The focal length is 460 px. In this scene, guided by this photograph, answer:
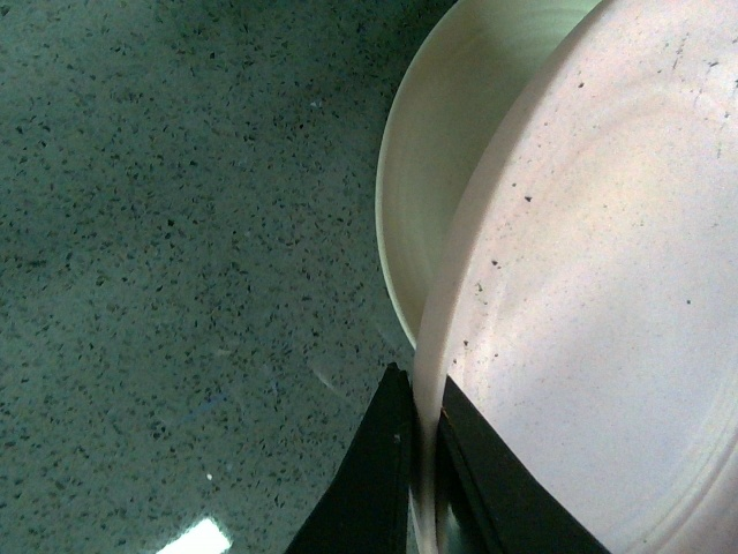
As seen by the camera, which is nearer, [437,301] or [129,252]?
[437,301]

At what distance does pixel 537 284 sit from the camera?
118mm

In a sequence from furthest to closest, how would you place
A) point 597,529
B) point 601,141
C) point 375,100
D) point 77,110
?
point 375,100
point 77,110
point 597,529
point 601,141

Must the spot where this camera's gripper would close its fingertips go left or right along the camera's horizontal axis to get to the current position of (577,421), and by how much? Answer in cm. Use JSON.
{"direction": "right", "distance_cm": 5.2}

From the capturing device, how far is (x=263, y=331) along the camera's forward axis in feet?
0.642

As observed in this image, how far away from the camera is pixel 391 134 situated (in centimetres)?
17.8

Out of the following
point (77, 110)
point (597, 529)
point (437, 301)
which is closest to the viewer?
point (437, 301)

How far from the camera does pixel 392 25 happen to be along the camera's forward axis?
203 millimetres

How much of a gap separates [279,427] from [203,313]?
0.059m

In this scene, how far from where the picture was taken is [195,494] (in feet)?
0.630

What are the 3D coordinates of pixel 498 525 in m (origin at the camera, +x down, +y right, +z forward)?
(0.031, 0.017, 0.059)

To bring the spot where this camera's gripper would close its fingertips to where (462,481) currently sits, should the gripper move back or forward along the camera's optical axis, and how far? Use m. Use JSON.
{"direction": "back", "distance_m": 0.035}

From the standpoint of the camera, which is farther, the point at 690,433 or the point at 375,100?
the point at 375,100

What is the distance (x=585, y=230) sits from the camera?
0.121m

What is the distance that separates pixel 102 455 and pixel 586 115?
0.669 ft

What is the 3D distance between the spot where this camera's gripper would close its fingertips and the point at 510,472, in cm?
3.6

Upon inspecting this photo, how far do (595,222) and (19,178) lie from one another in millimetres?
197

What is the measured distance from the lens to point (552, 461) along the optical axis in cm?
13.1

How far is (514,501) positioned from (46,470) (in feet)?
0.616

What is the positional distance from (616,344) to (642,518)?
7.0 centimetres

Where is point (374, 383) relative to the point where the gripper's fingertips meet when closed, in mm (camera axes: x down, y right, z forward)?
(25, -6, 110)

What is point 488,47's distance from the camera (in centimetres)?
19.7

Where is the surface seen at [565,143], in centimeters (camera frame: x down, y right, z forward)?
(-3.3, 4.7, 10.9)

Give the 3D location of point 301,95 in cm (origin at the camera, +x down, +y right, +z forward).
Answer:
(-8.0, -2.8, 19.5)

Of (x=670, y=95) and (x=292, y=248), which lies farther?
(x=292, y=248)

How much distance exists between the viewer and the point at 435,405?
0.083 metres

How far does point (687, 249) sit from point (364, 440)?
4.84 inches
